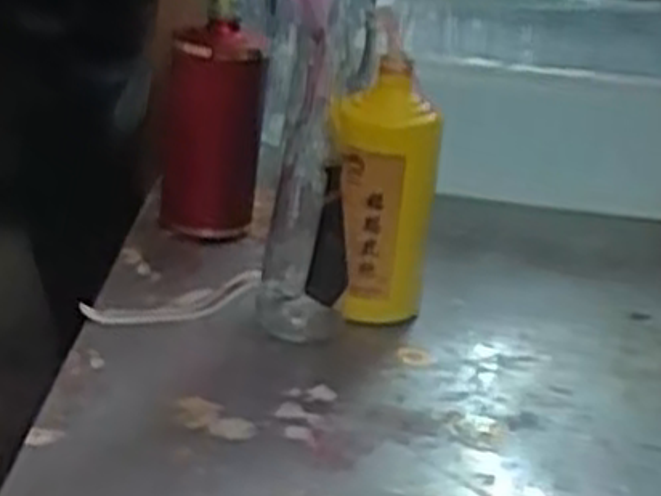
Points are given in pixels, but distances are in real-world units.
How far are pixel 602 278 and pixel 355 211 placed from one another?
0.28 meters

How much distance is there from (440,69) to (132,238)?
312mm

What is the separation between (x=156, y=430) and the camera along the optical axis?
0.73 m

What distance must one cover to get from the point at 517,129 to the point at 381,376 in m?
0.37

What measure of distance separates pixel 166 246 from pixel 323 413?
265 mm

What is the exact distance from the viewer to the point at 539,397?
0.83m

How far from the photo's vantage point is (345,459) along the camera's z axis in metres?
0.73

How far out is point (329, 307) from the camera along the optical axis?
0.86 metres

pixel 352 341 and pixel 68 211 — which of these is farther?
pixel 68 211

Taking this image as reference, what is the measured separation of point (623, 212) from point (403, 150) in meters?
0.41

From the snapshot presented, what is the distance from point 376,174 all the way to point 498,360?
167 mm

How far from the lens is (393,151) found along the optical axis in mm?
814

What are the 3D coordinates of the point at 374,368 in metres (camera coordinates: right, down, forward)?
(0.032, 0.086, 0.838)

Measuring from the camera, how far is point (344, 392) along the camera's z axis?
2.609ft

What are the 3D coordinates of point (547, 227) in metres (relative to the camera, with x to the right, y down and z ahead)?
(0.204, -0.019, 1.108)

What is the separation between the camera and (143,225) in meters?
0.99

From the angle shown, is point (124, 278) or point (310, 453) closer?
point (310, 453)

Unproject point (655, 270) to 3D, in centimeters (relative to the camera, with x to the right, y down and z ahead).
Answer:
(30.0, 2.1, 109.0)

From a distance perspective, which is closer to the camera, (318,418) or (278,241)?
(318,418)

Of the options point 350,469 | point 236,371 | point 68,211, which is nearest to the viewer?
point 350,469

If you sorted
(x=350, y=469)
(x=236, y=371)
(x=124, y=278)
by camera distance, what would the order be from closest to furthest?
(x=350, y=469)
(x=236, y=371)
(x=124, y=278)

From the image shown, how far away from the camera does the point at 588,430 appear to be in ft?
2.62

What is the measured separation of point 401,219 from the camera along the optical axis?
0.85 metres
